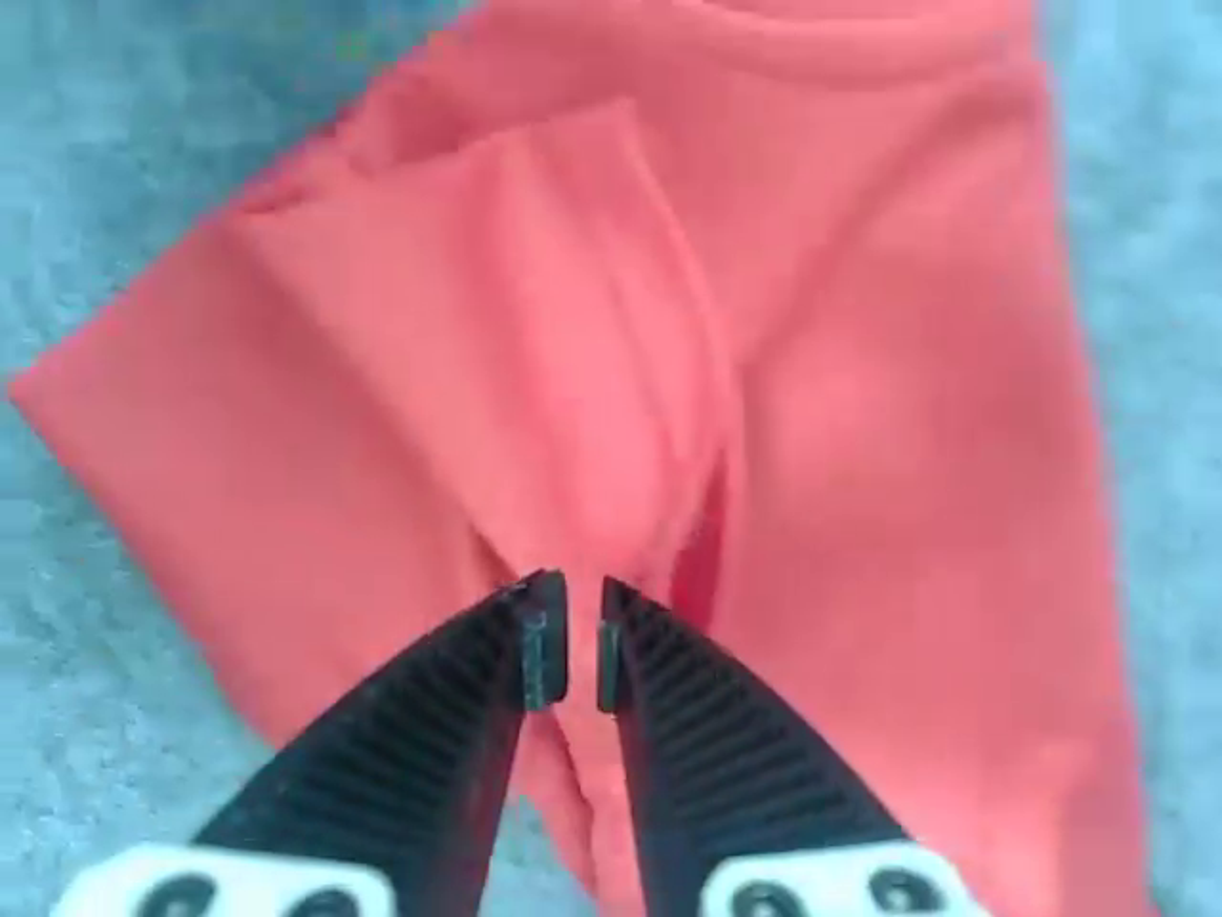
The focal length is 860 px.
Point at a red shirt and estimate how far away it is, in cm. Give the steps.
Pixel: (862, 476)
Opposite edges: (60, 458), (1098, 458)
Size in the image = 1098 - 60 = 1038 px
True size ≈ 20.9 cm
Distance from the camera = focal length * true size / size in the image = 860 * 20.9 / 1038 = 17.3 cm
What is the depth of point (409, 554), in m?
0.17
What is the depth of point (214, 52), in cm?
14.6
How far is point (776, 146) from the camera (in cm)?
15.5
